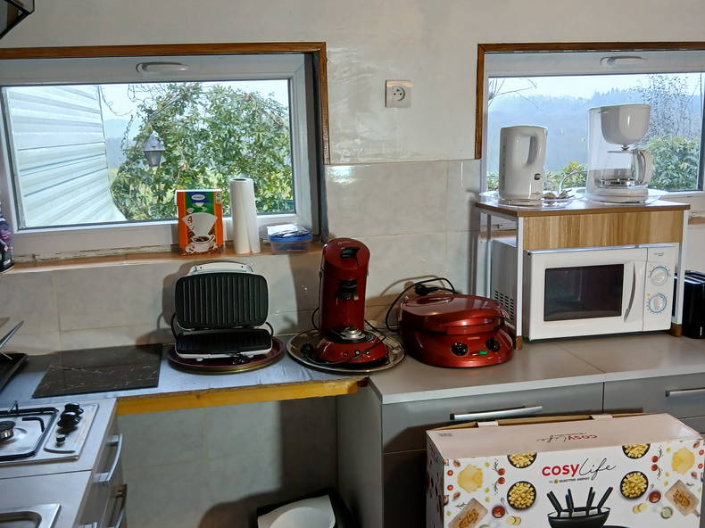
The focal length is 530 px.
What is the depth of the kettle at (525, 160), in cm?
161.8
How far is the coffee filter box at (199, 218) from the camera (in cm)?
176.3
